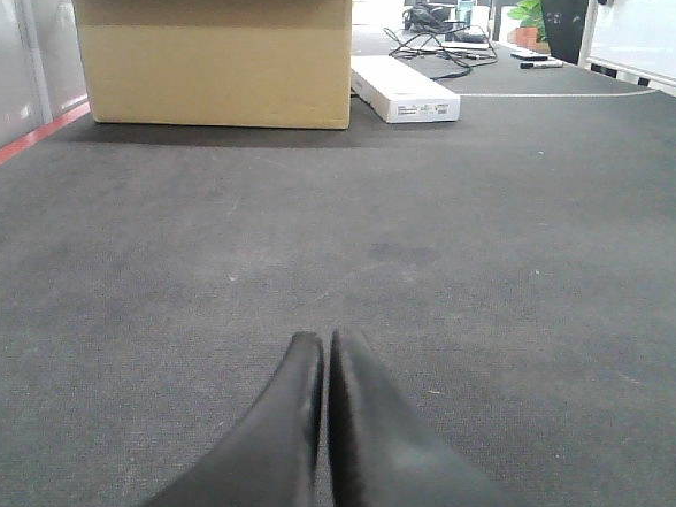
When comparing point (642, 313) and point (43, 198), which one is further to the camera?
point (43, 198)

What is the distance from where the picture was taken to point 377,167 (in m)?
0.823

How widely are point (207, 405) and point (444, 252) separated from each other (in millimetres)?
296

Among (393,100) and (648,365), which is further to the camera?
(393,100)

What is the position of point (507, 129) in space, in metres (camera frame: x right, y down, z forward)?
(0.308, -0.226, 1.033)

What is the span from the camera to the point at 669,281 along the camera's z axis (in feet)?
1.724

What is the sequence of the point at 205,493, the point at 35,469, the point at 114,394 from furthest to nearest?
the point at 114,394 → the point at 35,469 → the point at 205,493

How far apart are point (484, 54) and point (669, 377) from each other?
178.0cm

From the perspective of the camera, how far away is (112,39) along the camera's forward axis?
94.2 centimetres

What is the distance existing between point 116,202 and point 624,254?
560 millimetres

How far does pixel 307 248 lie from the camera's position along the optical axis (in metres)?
0.573

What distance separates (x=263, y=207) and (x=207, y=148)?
0.268m

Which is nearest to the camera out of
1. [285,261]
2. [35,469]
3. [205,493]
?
[205,493]

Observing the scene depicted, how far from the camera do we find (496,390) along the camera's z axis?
38.5cm

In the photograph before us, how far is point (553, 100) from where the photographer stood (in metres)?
1.277

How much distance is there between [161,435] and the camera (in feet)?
1.124

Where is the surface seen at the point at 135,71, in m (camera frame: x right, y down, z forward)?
(-0.349, -0.313, 0.968)

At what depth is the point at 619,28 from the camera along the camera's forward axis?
5.275 feet

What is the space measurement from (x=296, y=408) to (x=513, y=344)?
0.374 meters

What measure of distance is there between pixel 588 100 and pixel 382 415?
136.8 centimetres

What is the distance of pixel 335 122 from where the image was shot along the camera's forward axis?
1006mm

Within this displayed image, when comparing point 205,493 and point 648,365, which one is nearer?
point 205,493

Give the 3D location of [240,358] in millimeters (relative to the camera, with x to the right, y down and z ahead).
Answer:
(-69, 75, 411)
